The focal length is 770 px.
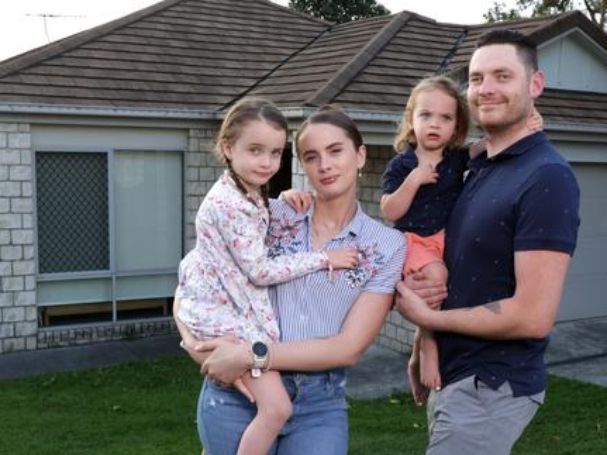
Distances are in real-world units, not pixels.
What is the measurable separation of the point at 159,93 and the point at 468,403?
8.30 metres

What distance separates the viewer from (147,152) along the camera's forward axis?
32.8 ft

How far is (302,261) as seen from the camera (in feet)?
8.11

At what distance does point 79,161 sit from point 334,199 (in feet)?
24.9

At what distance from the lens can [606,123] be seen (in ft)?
32.0

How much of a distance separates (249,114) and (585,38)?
346 inches

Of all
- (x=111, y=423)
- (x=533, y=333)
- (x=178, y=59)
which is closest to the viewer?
(x=533, y=333)

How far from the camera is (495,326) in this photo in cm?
232

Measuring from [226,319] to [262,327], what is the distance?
126mm

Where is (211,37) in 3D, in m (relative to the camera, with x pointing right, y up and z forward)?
(-1.37, 2.85, 11.67)

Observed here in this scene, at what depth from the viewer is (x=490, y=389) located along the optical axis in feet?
7.89

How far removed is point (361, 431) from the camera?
6386 millimetres

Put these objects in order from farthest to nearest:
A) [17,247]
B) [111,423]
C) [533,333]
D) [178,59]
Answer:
[178,59] → [17,247] → [111,423] → [533,333]

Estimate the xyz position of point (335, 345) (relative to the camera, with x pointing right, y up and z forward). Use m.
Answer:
(0.10, -0.37, 2.41)

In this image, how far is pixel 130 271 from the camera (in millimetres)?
10009

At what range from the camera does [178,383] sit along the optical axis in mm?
7909

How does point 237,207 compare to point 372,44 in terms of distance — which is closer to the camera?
point 237,207

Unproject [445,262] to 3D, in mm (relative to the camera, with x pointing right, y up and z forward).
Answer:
(482, -119, 2603)

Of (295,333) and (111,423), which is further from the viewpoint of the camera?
(111,423)

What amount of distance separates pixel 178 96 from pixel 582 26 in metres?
5.36

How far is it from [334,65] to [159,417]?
16.9ft

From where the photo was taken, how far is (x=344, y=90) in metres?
8.68
